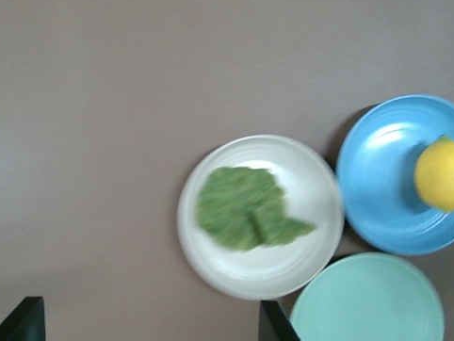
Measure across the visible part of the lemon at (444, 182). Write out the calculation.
Actual span ≈ 9.0 cm
Opposite edges: (444, 137), (444, 210)
Span in the image = 210 - 137 = 73 px
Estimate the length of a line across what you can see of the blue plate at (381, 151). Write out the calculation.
Actual span ≈ 19.5 cm
Opposite edges: (405, 96), (405, 253)
Span in the image = 253 - 96 = 157 px
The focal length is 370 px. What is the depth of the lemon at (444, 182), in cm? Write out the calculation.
Depth = focal length * actual span / span in the image = 370 * 9.0 / 73 = 45.6 cm
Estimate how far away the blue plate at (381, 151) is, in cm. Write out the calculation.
Depth = focal length * actual span / span in the image = 370 * 19.5 / 157 = 46.0 cm
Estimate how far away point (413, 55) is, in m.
0.468
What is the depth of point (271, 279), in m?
0.454
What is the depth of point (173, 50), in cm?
44.9
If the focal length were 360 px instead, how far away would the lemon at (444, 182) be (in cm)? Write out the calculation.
Depth = focal length * actual span / span in the image = 360 * 9.0 / 73 = 44.4 cm
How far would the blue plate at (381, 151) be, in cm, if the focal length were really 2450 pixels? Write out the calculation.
Depth = focal length * actual span / span in the image = 2450 * 19.5 / 157 = 304.3 cm
